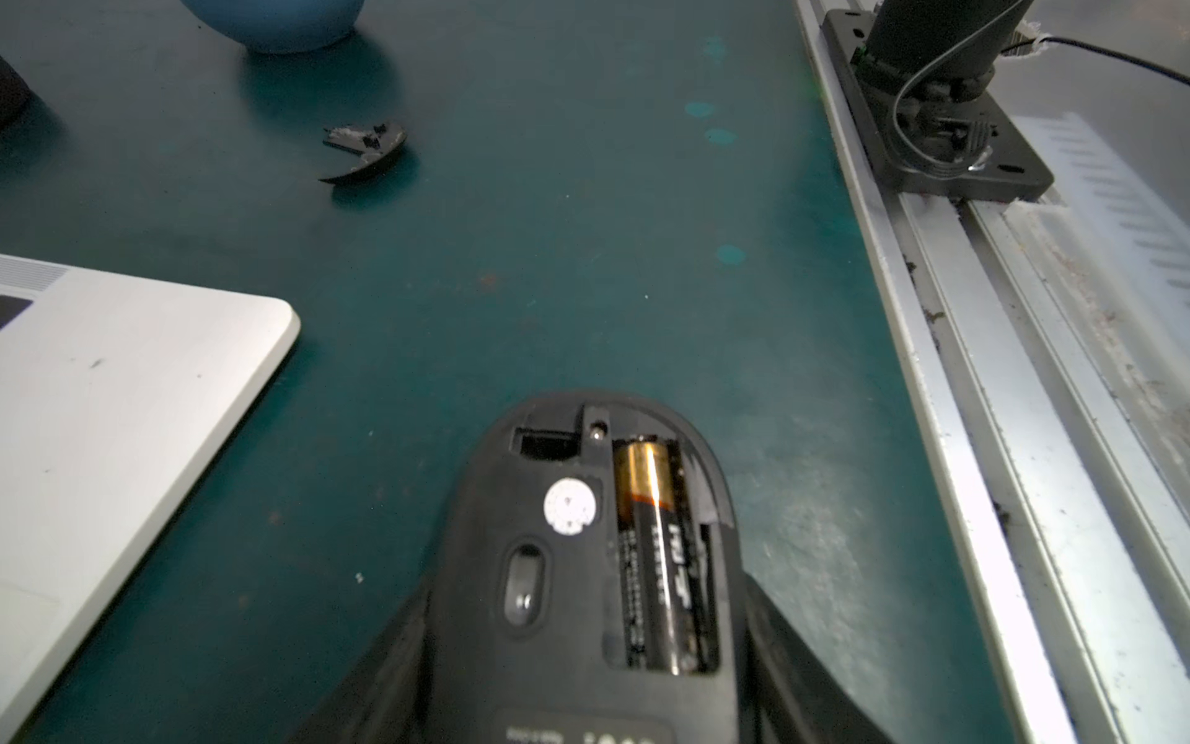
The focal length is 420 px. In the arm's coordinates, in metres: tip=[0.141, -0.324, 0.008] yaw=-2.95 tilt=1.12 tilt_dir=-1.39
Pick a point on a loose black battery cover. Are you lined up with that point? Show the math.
Loose black battery cover: pixel (366, 150)
Going straight down, the gripper lands at: (589, 596)
Error right in the picture ~ -0.109 m
Error up in the picture ~ 0.182 m
Picture right, in the arm's axes = (cos(yaw), sin(yaw)) = (cos(-2.95), sin(-2.95)) = (-0.982, -0.190)
Picture up, in the arm's axes = (-sin(yaw), cos(yaw)) = (0.190, -0.982)
Move = error right * picture right + error up * picture up = -0.109 * (-0.982, -0.190) + 0.182 * (0.190, -0.982) = (0.142, -0.158) m
New position = tip + move = (0.141, -0.324) + (0.142, -0.158) = (0.283, -0.482) m
Distance to move = sqrt(0.142**2 + (-0.158)**2) = 0.212 m
Lined up (within 0.02 m)? 0.212 >= 0.02, so no
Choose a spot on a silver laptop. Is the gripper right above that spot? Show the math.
Silver laptop: pixel (96, 400)
Going straight down, the gripper lands at: (589, 596)
Error right in the picture ~ -0.142 m
Error up in the picture ~ 0.046 m
Picture right, in the arm's axes = (cos(yaw), sin(yaw)) = (cos(-2.95), sin(-2.95)) = (-0.982, -0.190)
Picture up, in the arm's axes = (-sin(yaw), cos(yaw)) = (0.190, -0.982)
Move = error right * picture right + error up * picture up = -0.142 * (-0.982, -0.190) + 0.046 * (0.190, -0.982) = (0.148, -0.018) m
New position = tip + move = (0.141, -0.324) + (0.148, -0.018) = (0.289, -0.342) m
Distance to move = sqrt(0.148**2 + (-0.018)**2) = 0.149 m
Lined up (within 0.02 m)? 0.149 >= 0.02, so no
